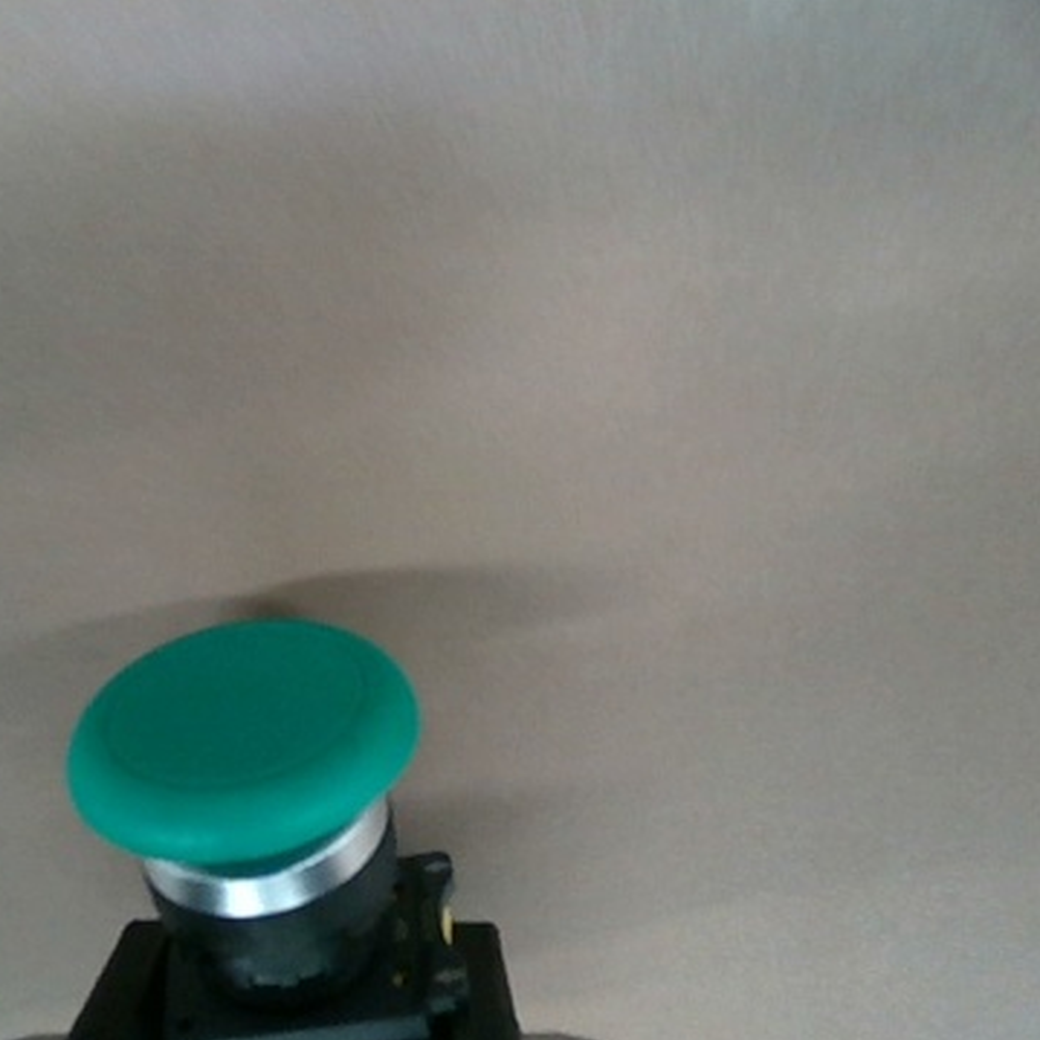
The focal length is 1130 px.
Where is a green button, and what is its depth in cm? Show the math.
Position in the image: (241, 743)
Endpoints: (74, 791), (411, 695)
Span in the image = sqrt((411 - 74)^2 + (791 - 695)^2) = 350 px
Real span ≈ 3.9 cm
Depth = focal length * real span / span in the image = 1130 * 3.9 / 350 = 12.6 cm
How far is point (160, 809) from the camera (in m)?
0.116
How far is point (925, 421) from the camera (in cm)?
14.2
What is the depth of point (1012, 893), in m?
0.178
